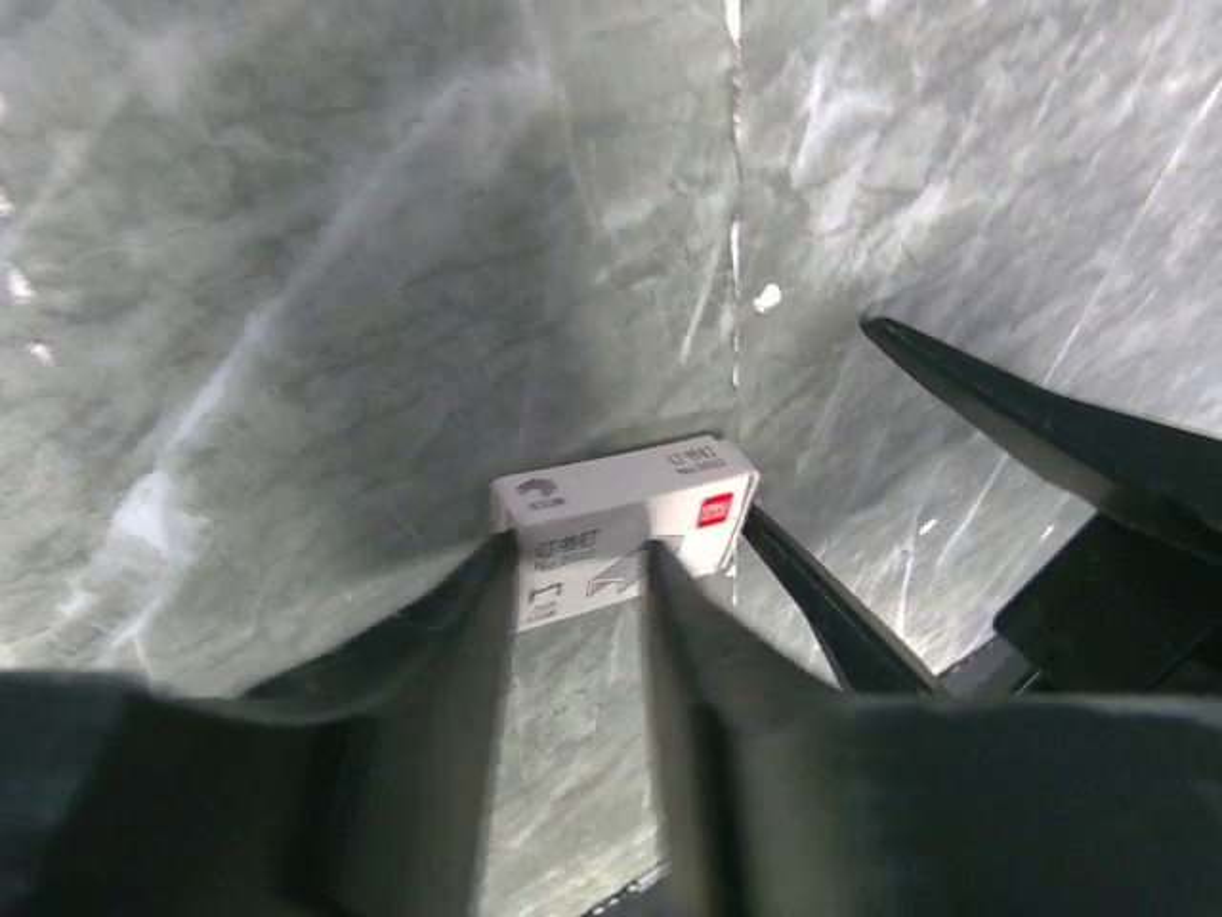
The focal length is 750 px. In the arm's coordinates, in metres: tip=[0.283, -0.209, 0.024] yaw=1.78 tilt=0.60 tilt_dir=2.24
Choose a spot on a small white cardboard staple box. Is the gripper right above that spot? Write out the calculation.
Small white cardboard staple box: at (583, 516)
Going straight down, the gripper lands at: (578, 552)
Error right in the image: about 0.000 m
Error up in the image: about 0.010 m
Image right, in the arm's axes = (cos(yaw), sin(yaw)) = (cos(1.78), sin(1.78)) = (-0.208, 0.978)
Image up, in the arm's axes = (-sin(yaw), cos(yaw)) = (-0.978, -0.208)
Move = error right * image right + error up * image up = 0.000 * (-0.208, 0.978) + 0.010 * (-0.978, -0.208) = (-0.010, -0.002) m
Target = tip + move = (0.283, -0.209) + (-0.010, -0.002) = (0.273, -0.211) m
Distance to move = sqrt((-0.010)^2 + (-0.002)^2) = 0.010 m
Lined up (within 0.02 m)? 0.010 < 0.02, so yes
